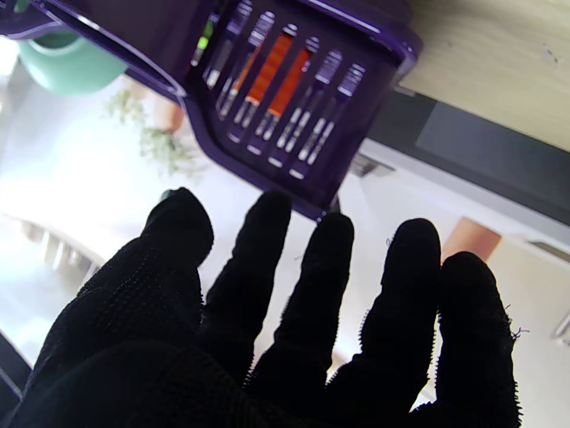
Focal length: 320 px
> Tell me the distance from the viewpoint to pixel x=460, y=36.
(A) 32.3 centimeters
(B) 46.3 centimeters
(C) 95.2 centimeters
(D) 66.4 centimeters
A
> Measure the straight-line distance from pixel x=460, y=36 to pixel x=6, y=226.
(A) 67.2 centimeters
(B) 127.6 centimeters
B
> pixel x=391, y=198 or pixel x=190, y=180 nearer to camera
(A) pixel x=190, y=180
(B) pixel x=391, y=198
B
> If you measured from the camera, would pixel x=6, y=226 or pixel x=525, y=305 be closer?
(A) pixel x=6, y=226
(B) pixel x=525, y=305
B
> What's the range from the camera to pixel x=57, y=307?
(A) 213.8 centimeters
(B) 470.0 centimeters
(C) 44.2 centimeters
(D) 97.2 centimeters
D
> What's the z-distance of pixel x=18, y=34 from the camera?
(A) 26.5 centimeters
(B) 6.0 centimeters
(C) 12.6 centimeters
A
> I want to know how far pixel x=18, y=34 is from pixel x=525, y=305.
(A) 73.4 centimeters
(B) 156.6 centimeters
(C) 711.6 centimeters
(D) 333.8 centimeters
A
